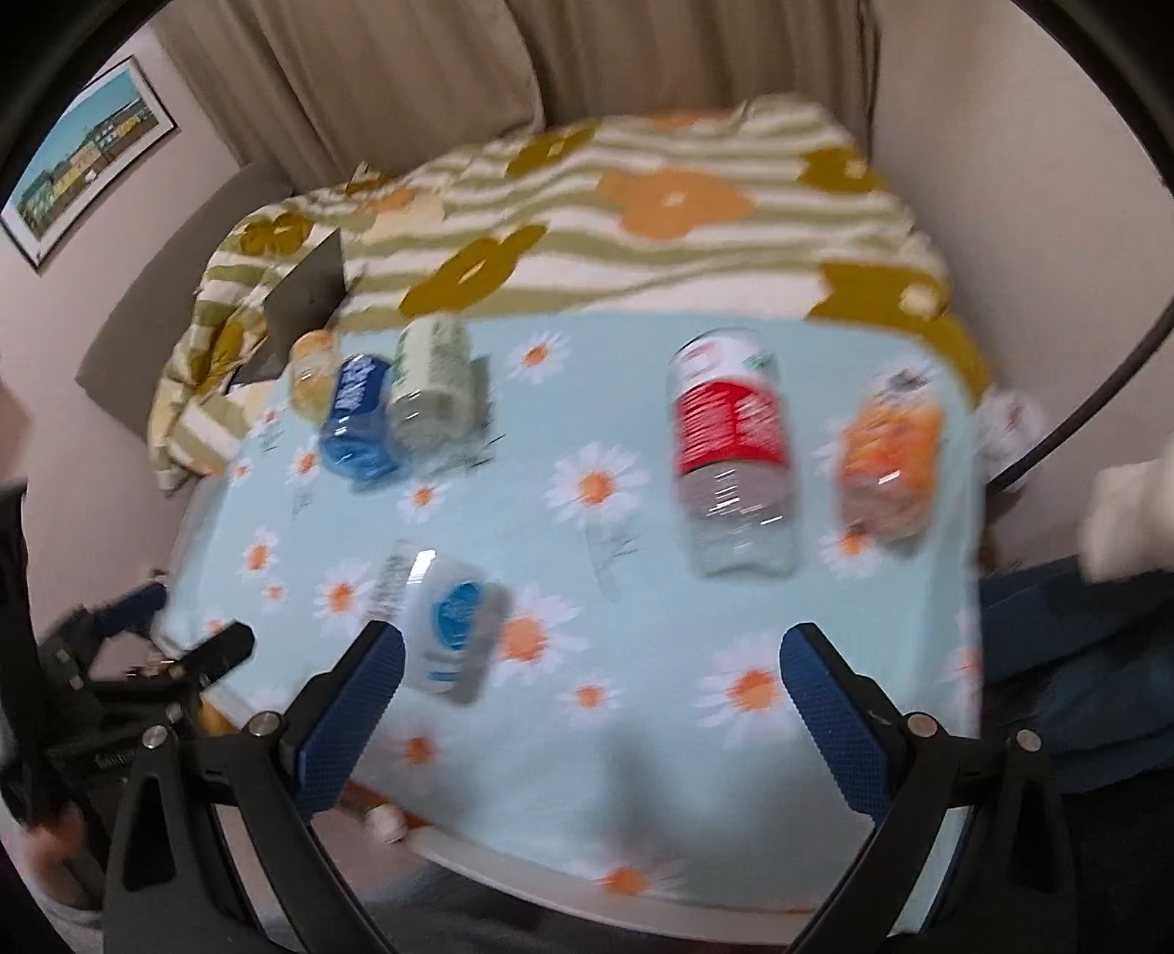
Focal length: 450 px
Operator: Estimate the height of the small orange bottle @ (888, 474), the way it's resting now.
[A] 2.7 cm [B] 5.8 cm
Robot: B
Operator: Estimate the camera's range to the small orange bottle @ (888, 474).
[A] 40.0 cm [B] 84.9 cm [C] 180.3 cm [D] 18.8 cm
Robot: D
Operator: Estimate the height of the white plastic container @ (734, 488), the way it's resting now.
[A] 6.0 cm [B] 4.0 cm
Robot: A
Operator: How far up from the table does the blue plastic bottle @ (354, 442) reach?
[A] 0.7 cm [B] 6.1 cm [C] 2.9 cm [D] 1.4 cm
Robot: B
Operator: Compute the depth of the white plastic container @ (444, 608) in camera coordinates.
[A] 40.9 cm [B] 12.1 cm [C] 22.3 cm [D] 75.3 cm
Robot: C
